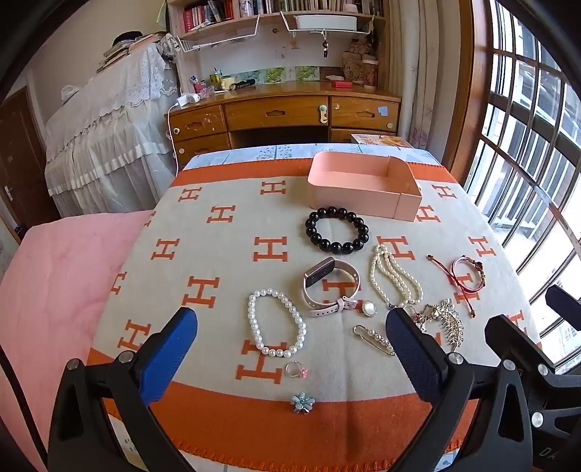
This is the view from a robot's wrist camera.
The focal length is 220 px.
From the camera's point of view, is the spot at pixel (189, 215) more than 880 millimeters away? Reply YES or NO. NO
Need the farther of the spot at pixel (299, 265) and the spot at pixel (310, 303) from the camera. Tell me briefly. The spot at pixel (299, 265) is the farther one.
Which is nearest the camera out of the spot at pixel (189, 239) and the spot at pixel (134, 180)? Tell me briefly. Should be the spot at pixel (189, 239).
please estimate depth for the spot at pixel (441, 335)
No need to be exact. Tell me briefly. 195 millimeters or so.
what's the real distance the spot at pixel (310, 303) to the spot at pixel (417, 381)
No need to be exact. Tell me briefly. About 166 millimeters, straight-line.
